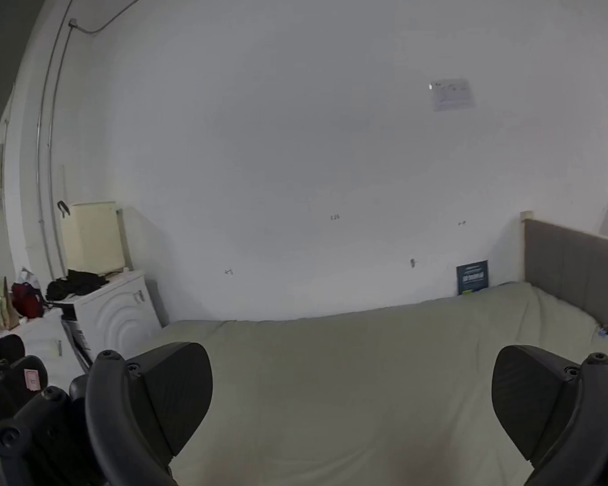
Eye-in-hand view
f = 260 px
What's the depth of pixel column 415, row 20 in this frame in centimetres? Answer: about 88 cm
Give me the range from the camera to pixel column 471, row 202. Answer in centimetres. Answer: about 102 cm
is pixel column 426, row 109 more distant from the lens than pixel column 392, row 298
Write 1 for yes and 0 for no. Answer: 0
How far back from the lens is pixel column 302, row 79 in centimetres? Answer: about 111 cm
